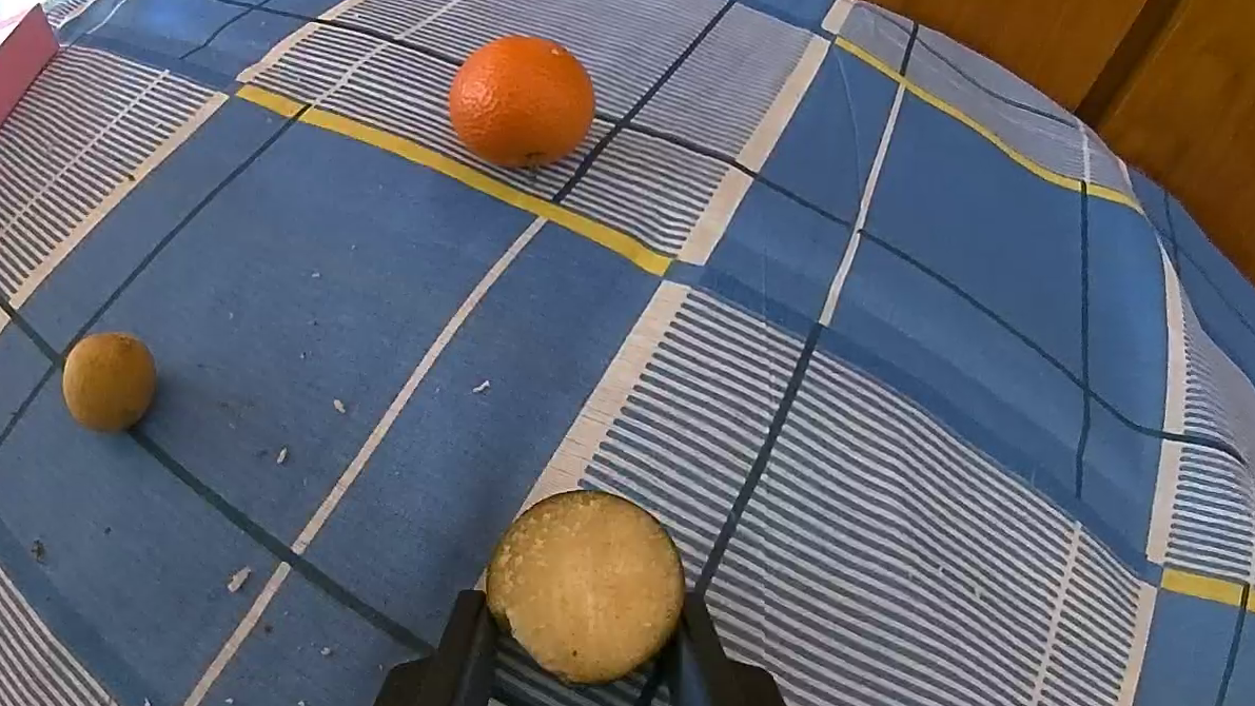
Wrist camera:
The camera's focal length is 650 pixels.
check: width of the cut slice located at [584, 588] < 1.4 cm?
no
Measure the straight-line distance from the cloth located at [907, 334] to the cut slice located at [584, 588]. Measure in centimetres.
11.7
Is it the cloth located at [907, 334] or the cut slice located at [584, 588] that's farther from the camera?
cloth
